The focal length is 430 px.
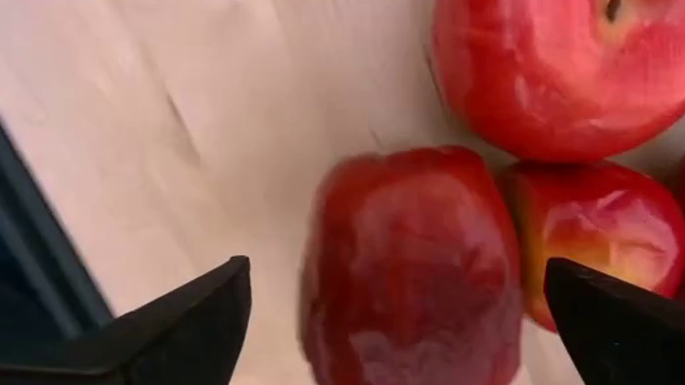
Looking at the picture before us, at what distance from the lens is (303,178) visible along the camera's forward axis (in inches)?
6.32

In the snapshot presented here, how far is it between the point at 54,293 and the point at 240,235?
7.1 centimetres

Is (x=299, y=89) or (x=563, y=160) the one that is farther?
(x=299, y=89)

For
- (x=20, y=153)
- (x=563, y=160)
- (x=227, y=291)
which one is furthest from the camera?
(x=20, y=153)

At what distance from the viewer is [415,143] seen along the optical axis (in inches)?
6.37

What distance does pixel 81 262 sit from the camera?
6.26 inches

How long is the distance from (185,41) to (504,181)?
11.7 cm

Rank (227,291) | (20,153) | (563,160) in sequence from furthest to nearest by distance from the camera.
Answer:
(20,153), (563,160), (227,291)

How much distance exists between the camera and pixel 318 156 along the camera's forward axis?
0.524ft

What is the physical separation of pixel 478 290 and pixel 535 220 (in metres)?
0.030

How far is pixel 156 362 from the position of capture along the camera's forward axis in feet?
0.217

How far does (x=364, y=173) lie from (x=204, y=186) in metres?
0.069

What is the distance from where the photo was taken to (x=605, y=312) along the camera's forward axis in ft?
0.267

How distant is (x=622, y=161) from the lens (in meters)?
0.169

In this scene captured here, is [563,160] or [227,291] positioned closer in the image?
[227,291]

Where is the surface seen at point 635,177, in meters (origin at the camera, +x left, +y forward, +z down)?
(-0.088, 0.122, -0.005)

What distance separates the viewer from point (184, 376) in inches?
2.91

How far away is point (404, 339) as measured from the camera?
104 millimetres

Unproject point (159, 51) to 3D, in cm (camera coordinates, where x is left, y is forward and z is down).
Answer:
(6.2, 14.9, -4.8)

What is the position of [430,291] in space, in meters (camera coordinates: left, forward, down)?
(-0.022, 0.104, 0.025)

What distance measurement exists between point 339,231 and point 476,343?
0.046 m

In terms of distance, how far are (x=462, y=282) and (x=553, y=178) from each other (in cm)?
4.6

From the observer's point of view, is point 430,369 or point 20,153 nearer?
point 430,369
